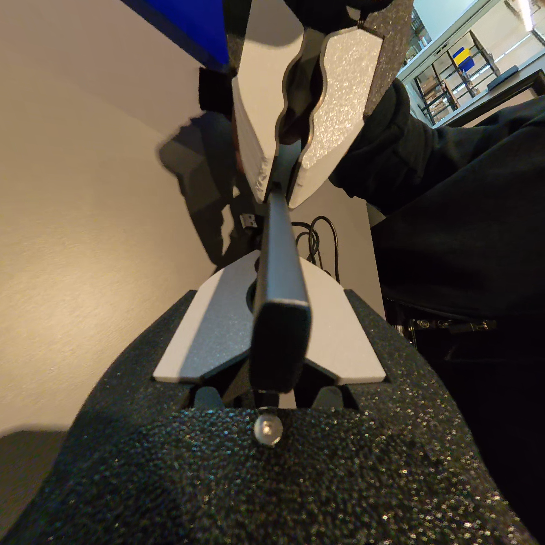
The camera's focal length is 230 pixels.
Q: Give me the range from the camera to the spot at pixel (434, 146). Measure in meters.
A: 0.288 meters
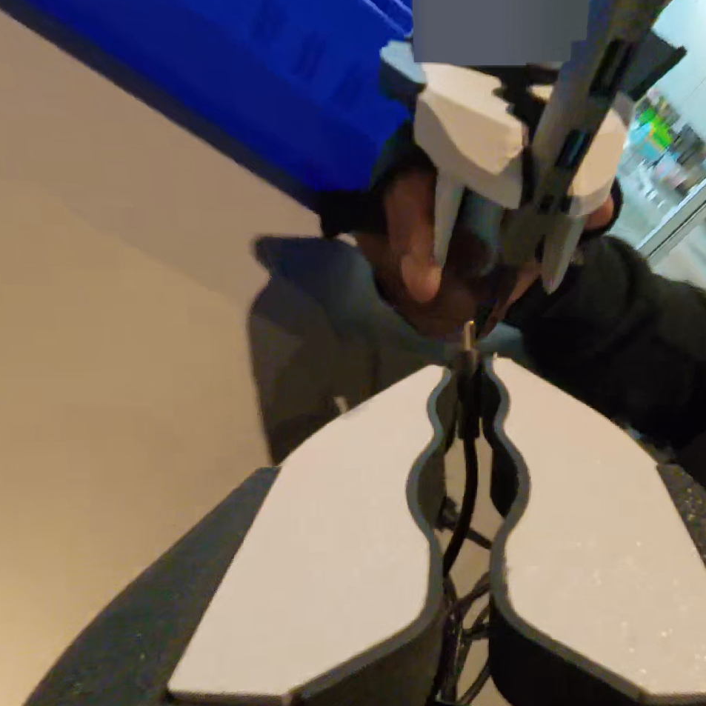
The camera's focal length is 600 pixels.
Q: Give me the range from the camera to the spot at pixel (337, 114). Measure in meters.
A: 0.349 meters
